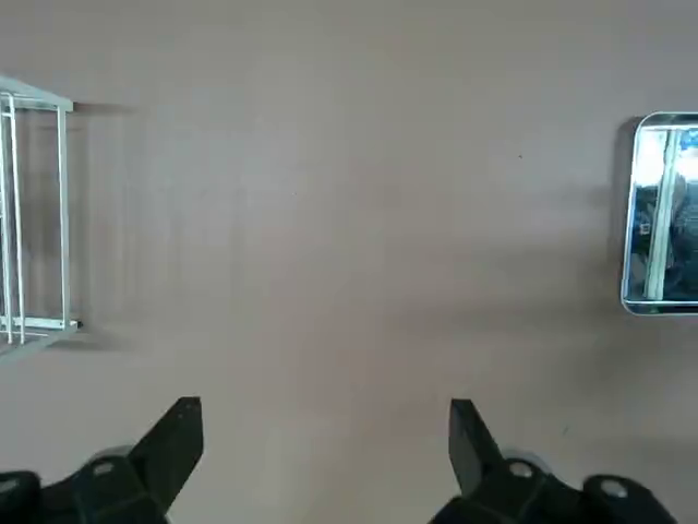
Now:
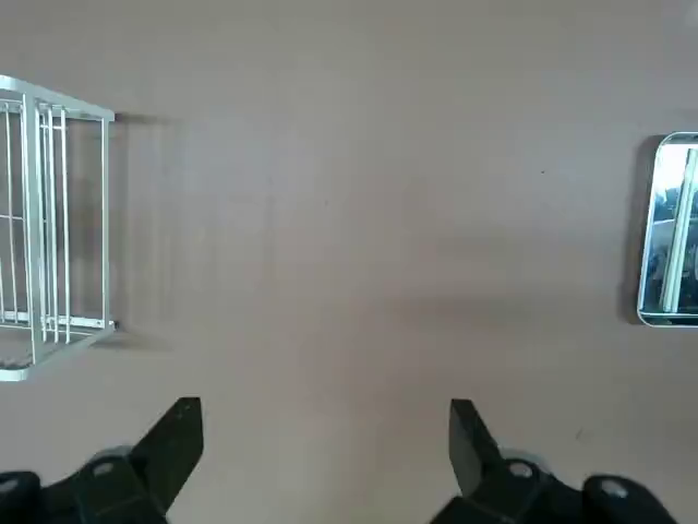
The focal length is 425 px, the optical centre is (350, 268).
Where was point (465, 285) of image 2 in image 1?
[442, 276]
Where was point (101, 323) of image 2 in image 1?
[62, 323]
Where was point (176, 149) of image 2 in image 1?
[138, 138]
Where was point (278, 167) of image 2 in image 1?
[245, 156]
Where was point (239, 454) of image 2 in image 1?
[210, 460]
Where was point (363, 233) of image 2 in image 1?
[335, 223]
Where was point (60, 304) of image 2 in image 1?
[14, 302]
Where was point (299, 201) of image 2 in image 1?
[268, 191]
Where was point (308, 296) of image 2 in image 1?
[279, 291]
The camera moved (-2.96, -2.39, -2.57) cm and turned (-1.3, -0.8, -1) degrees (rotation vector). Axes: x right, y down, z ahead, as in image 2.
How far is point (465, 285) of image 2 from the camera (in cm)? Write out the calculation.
In image 1: (442, 276)
Lens distortion: small
With the camera's turn undone = (442, 276) rotated by (1.3, 0.8, 1) degrees = (448, 268)
Shift in x = 448 - 465 = -17 px
Pixels from centre = 448 - 350 = 98 px
Depth = (focal length · move right - pixels from centre · move ahead) / shift = (425 · (-2.96) - 98 · (-2.57)) / (-17) = (-1258 - (-251.86)) / (-17) = -1006.14 / (-17) = 59.2 cm
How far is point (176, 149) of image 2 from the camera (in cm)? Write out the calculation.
In image 1: (138, 138)
Lens distortion: small
With the camera's turn undone = (138, 138) rotated by (1.3, 0.8, 1) degrees = (146, 125)
Shift in x = 146 - 176 = -30 px
Pixels from centre = 146 - 350 = -204 px
Depth = (focal length · move right - pixels from centre · move ahead) / shift = (425 · (-2.96) - (-204) · (-2.57)) / (-30) = (-1258 - 524.28) / (-30) = -1782.28 / (-30) = 59.4 cm
